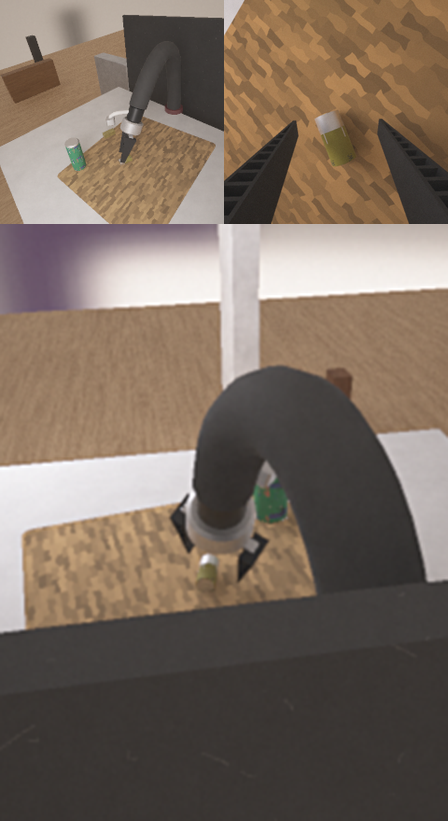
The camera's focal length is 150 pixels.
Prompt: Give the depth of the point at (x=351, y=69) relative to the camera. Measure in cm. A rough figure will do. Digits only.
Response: 16

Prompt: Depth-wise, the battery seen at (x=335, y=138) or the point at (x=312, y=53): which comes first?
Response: battery seen at (x=335, y=138)

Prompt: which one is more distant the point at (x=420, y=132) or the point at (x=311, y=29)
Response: point at (x=311, y=29)

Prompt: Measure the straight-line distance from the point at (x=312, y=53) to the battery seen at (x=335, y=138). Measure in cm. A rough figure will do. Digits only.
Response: 10

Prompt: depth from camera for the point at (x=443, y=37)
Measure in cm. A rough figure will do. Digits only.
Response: 13

